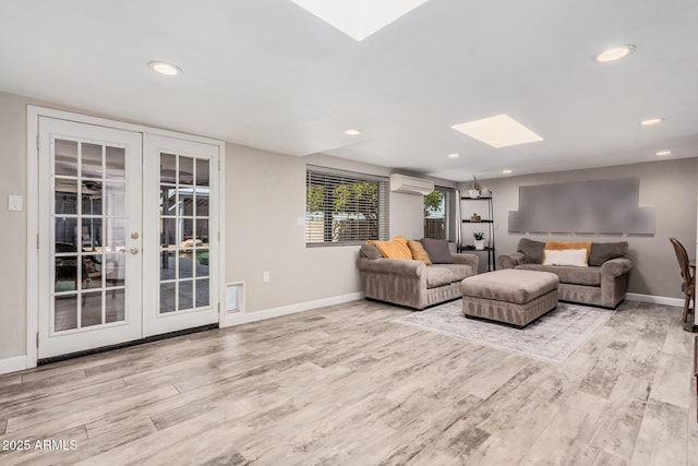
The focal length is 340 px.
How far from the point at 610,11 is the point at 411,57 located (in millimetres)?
906

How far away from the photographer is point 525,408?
80.0 inches

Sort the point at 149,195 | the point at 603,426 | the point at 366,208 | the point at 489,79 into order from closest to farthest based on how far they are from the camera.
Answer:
the point at 603,426, the point at 489,79, the point at 149,195, the point at 366,208

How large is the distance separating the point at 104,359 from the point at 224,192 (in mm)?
1862

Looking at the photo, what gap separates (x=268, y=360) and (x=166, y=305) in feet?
4.36

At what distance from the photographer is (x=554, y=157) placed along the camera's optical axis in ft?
15.7

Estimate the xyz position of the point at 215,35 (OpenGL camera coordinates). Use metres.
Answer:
(-0.68, 1.00, -1.73)

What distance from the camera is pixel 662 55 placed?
187 centimetres

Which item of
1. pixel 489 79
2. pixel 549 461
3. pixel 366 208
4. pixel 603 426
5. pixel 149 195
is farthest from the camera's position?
pixel 366 208

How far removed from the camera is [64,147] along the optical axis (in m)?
2.80

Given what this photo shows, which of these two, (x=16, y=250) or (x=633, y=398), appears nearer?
(x=633, y=398)

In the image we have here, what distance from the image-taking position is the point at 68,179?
281 cm

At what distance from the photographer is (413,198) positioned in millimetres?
6109

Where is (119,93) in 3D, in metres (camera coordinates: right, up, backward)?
(-1.68, 1.02, -2.50)

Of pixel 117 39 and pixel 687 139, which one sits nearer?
pixel 117 39

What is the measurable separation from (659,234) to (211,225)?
20.2 feet

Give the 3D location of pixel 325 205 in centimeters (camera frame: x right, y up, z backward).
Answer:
(-34, 39, -489)

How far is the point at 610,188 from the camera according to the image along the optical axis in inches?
210

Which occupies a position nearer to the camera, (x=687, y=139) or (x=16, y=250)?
(x=16, y=250)

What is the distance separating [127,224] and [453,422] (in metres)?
3.08

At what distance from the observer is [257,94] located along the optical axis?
2482 millimetres

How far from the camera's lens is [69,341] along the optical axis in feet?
9.25

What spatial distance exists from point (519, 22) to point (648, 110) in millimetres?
2159
